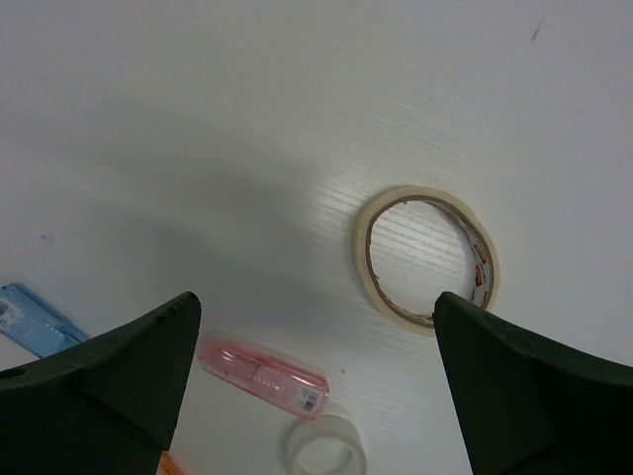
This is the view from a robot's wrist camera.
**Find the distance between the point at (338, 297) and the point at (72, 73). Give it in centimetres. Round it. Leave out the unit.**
20

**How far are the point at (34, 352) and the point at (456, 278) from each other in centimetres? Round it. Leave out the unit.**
26

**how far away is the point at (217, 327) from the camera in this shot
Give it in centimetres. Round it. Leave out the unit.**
24

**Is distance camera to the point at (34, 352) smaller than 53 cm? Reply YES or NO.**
YES.

